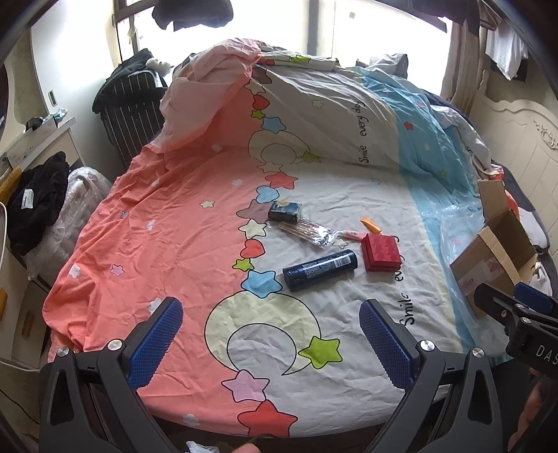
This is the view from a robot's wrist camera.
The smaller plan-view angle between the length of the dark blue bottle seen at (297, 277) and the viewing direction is 68°.
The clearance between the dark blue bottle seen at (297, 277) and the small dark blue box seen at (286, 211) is 105 millimetres.
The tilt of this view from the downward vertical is 40°.
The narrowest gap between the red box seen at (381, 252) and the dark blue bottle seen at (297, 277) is 23 millimetres.
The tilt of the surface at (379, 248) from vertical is 89°.
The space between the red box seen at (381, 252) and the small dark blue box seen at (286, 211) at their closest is 138 millimetres.
